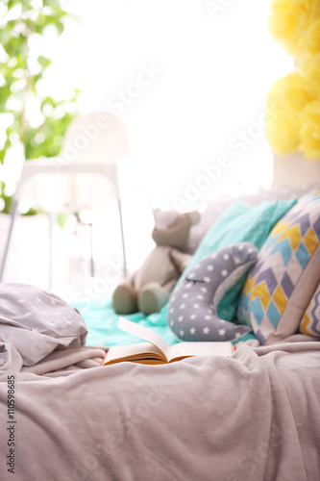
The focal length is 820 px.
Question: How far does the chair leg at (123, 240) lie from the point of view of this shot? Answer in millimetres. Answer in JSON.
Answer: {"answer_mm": 3502}

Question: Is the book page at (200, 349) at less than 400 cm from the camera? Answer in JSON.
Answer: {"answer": true}

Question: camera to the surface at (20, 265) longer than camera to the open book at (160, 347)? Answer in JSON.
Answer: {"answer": true}

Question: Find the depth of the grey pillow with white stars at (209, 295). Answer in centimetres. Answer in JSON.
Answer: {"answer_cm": 208.9}

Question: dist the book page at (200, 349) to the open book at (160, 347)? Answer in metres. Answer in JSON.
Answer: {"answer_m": 0.099}

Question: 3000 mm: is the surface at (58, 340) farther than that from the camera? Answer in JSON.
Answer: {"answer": false}

